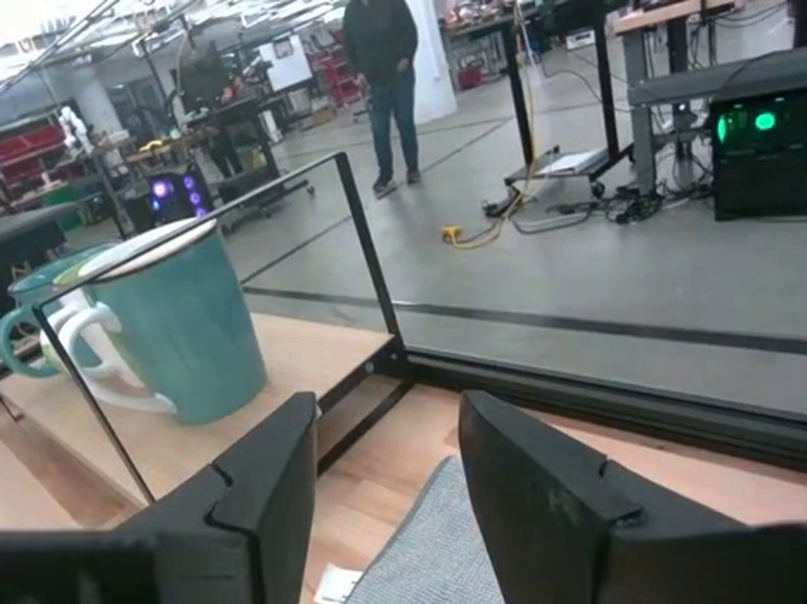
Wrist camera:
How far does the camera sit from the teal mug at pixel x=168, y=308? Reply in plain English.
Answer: I'd estimate 33.5cm.
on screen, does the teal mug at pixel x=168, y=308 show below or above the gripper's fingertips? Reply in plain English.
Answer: The teal mug at pixel x=168, y=308 appears above the gripper's fingertips in the camera image.
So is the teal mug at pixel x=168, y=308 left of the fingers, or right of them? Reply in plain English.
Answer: Easy: left.
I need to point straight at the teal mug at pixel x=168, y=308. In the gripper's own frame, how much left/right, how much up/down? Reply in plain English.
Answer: The gripper should go 11.1cm to the left and 5.9cm down.
